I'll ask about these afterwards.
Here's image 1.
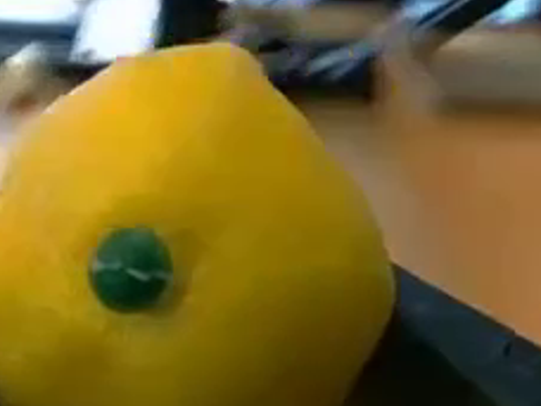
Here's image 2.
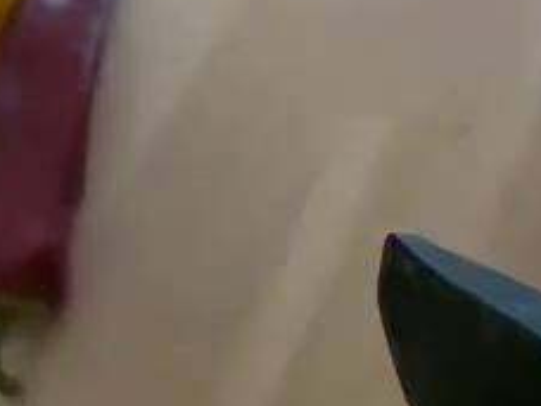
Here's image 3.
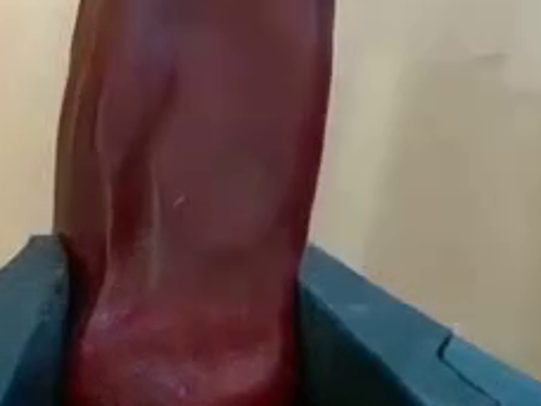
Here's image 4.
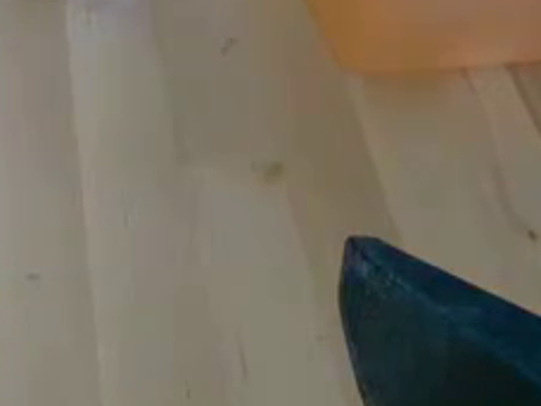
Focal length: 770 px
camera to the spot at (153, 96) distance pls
~37.2 centimetres

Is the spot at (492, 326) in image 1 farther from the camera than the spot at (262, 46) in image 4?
nope

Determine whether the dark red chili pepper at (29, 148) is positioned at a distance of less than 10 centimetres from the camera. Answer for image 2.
nope

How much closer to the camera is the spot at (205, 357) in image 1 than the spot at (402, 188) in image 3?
9.8 centimetres

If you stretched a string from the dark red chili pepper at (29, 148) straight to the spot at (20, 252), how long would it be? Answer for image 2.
~2.6 centimetres

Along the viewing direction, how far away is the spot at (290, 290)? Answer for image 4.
~33.9 centimetres

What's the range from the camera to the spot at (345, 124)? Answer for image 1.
~58.7 centimetres

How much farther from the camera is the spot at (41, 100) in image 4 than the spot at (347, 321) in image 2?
14.9 centimetres

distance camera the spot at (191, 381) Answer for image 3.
~8.5 centimetres

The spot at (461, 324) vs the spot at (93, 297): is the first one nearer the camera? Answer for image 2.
yep

